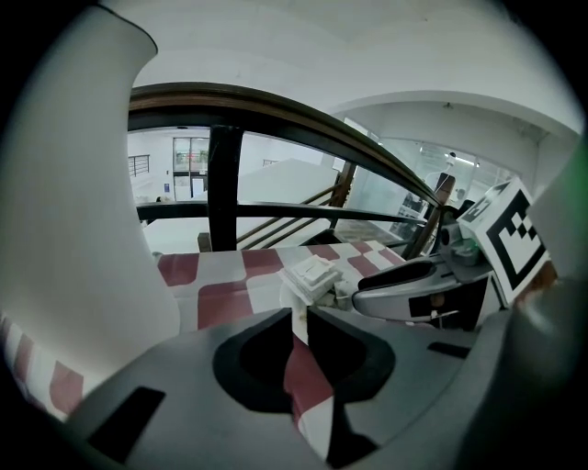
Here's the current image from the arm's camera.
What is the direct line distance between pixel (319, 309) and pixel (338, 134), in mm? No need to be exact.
342 mm

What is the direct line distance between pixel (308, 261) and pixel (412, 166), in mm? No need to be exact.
4036 mm

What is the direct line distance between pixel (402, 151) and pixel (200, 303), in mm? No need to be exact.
4342 mm

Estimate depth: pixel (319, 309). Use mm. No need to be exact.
101 mm

